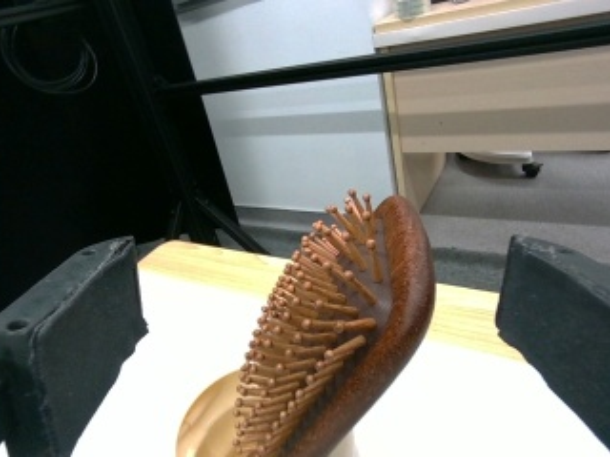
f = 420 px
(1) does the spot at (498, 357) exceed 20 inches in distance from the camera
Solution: No.
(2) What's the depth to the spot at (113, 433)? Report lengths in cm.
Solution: 34.0
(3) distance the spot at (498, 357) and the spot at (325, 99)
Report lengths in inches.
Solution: 47.0
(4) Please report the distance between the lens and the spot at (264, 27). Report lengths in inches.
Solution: 52.6
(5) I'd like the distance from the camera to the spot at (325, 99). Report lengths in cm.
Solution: 139.6
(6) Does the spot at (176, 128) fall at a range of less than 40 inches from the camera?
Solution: No.
